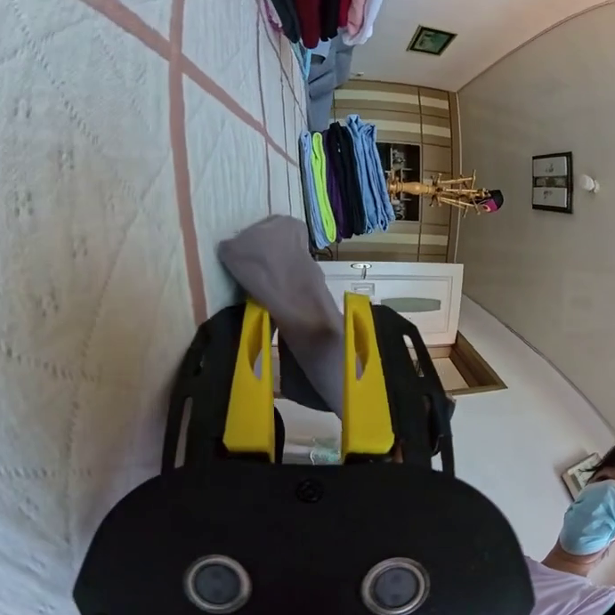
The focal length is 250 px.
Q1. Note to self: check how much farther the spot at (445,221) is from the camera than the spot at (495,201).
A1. The range offset of the spot at (445,221) beyond the spot at (495,201) is 6.9 feet.

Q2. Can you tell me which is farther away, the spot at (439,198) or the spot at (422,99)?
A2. In terms of distance to the camera, between the spot at (439,198) and the spot at (422,99) the larger belongs to the spot at (422,99).

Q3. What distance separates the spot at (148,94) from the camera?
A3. Looking through the camera, the spot at (148,94) is about 0.2 feet away.

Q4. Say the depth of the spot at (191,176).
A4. The spot at (191,176) appears at a camera distance of 0.3 feet.

